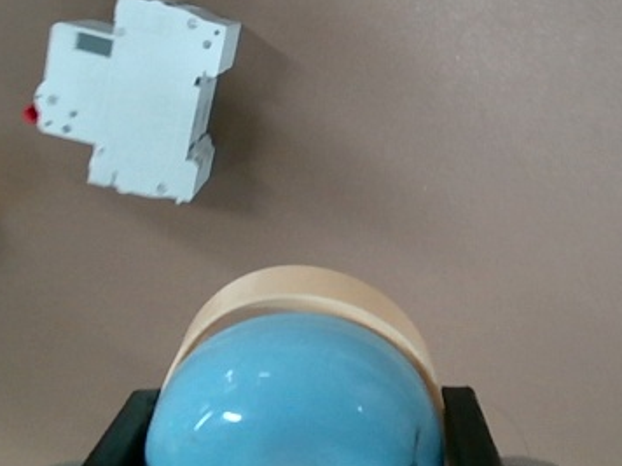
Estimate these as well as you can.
1. Checking: how far is point 383,304 from my camera right now?
The camera is separated from point 383,304 by 14.5cm.
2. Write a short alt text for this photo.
A gripper holds a glossy blue rounded object and a pale tan ring above a brown surface, with a white circuit breaker lying nearby.
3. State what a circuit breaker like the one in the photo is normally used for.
It cuts off the electricity in a circuit when there is an overload or a short circuit.
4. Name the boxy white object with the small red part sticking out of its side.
A circuit breaker
